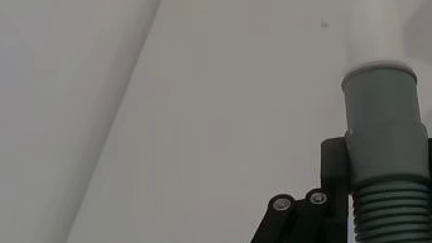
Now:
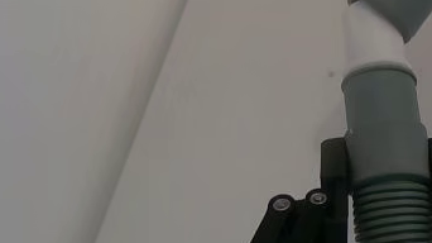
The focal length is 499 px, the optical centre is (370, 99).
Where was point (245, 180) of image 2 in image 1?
[234, 129]
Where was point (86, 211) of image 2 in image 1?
[74, 162]
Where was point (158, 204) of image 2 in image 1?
[146, 153]
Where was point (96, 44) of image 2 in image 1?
out of view
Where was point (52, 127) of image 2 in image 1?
[37, 74]
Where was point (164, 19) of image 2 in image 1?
out of view
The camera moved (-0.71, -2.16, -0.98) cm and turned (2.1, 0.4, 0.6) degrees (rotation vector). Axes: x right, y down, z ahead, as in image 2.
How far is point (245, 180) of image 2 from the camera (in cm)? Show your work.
In image 1: (234, 129)
Lens distortion: small
With the camera's turn undone = (234, 129) rotated by (-2.1, -0.4, -0.6) degrees = (230, 149)
Disparity in y = 149 - 180 = -31 px
Pixels from centre = 149 - 99 = 50 px
Depth = (focal length × move down - pixels from centre × move ahead) / disparity = (499 × (-2.16) - 50 × (-0.98)) / (-31) = (-1077.84 - (-49)) / (-31) = -1028.84 / (-31) = 33.2 cm
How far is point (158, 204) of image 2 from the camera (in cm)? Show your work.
In image 1: (146, 153)
Lens distortion: small
With the camera's turn undone = (146, 153) rotated by (-2.1, -0.4, -0.6) degrees = (141, 174)
Disparity in y = 174 - 204 = -30 px
Pixels from centre = 174 - 99 = 75 px
Depth = (focal length × move down - pixels from centre × move ahead) / disparity = (499 × (-2.16) - 75 × (-0.98)) / (-30) = (-1077.84 - (-73.5)) / (-30) = -1004.34 / (-30) = 33.5 cm
